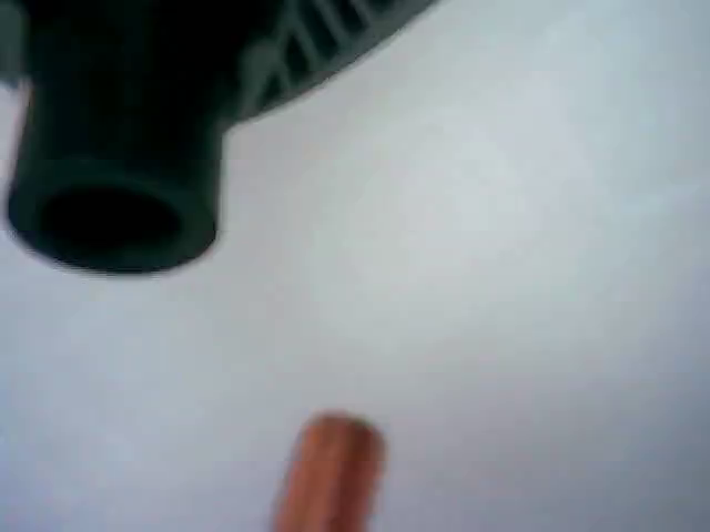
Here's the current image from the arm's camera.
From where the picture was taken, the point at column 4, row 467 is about 0.21 meters away.
